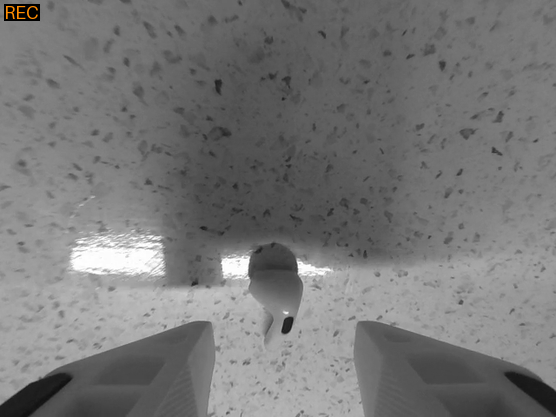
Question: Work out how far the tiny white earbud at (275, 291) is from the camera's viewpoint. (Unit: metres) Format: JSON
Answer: {"estimate_m": 0.103}

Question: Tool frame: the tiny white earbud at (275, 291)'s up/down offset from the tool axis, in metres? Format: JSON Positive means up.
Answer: {"up_m": 0.005}

